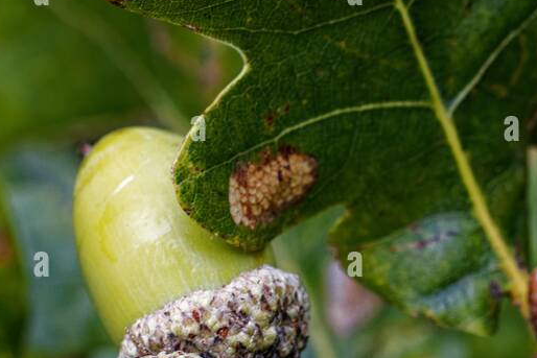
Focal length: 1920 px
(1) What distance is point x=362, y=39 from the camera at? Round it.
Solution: Somewhere near 18 cm.
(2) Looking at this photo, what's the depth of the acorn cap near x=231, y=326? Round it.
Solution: The camera is 17 cm from the acorn cap near x=231, y=326.
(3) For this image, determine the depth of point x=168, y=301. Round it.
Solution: That's 17 cm.
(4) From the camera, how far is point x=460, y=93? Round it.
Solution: That's 18 cm.
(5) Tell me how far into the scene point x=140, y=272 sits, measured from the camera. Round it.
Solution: The depth is 17 cm.
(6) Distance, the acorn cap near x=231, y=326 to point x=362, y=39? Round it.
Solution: I get 3 cm.
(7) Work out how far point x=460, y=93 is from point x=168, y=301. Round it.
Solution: 4 cm
